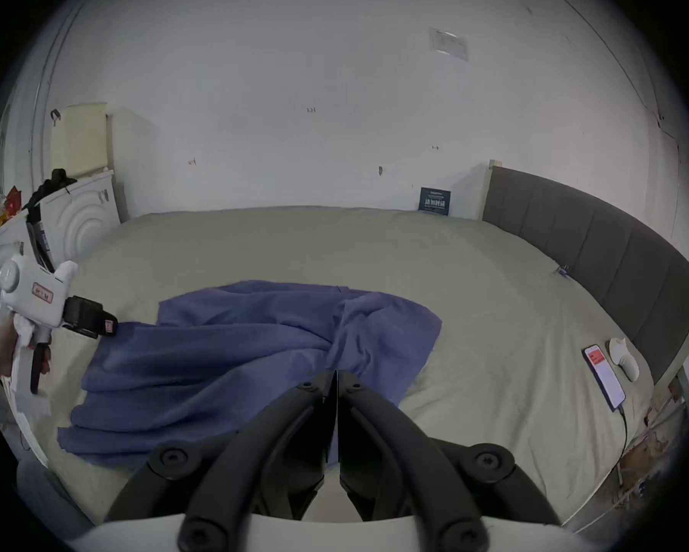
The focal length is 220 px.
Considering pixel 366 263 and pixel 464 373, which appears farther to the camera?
pixel 366 263

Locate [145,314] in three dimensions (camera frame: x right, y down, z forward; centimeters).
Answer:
(-36.0, 7.0, 28.2)

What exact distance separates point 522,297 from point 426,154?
2.755ft

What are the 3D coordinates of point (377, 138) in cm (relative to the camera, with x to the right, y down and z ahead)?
(15.9, -64.1, 88.6)

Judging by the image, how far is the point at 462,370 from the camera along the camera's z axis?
0.254 metres

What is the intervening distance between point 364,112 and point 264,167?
541mm

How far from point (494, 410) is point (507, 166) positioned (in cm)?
132.3

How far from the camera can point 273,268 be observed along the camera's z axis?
44.8 centimetres

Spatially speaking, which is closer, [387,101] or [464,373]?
[464,373]

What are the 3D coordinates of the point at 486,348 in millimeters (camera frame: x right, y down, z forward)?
(223, 112, 284)

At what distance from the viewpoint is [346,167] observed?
95.4cm

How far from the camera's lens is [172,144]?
78.4 cm

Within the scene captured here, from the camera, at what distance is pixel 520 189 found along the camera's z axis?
69.2 cm

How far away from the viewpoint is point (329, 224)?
2.423ft

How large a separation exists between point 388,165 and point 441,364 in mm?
952

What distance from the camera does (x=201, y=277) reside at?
1.309ft

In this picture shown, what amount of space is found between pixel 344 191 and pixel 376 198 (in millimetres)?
162

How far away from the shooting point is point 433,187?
39.80 inches

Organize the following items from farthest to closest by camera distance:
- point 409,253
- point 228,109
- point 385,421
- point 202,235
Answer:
1. point 228,109
2. point 202,235
3. point 409,253
4. point 385,421

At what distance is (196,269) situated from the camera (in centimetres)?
42.5

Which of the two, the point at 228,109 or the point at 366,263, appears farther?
the point at 228,109

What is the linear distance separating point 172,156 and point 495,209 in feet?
5.592

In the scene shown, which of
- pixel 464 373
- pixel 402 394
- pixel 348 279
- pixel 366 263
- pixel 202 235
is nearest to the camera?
pixel 402 394
